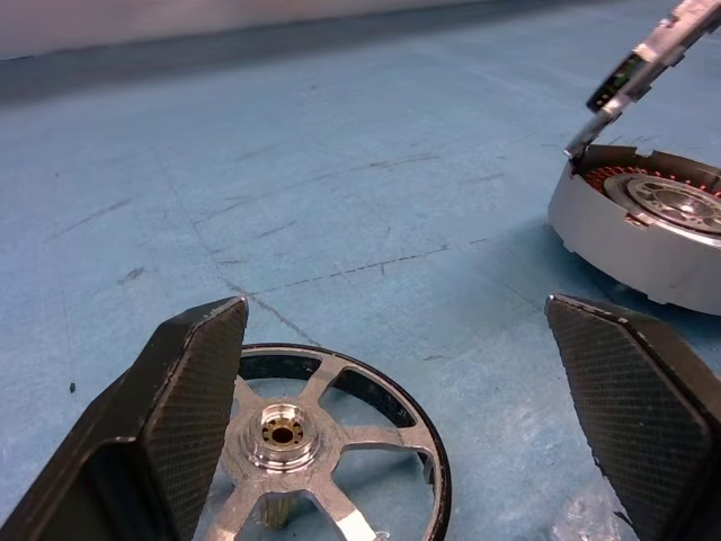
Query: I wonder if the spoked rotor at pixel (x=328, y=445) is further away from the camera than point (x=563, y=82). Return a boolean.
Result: False
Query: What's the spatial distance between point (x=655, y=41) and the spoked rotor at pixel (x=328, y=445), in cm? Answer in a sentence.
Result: A string stretched from point (x=655, y=41) to the spoked rotor at pixel (x=328, y=445) would measure 15.9 centimetres.
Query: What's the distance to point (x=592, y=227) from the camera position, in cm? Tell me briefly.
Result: The distance from the camera to point (x=592, y=227) is 17.2 centimetres.
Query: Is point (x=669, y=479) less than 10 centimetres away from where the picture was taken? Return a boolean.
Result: True
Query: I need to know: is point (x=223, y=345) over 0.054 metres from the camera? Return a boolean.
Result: True
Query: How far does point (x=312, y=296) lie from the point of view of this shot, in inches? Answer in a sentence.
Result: The estimated depth of point (x=312, y=296) from the camera is 7.4 inches.
